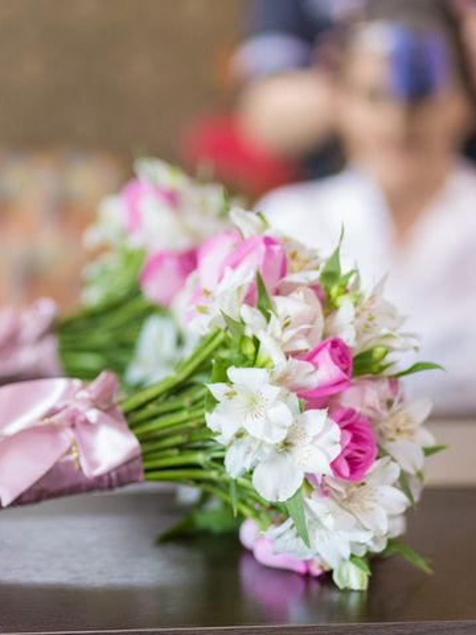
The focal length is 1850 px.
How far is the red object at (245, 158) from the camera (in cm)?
347.7
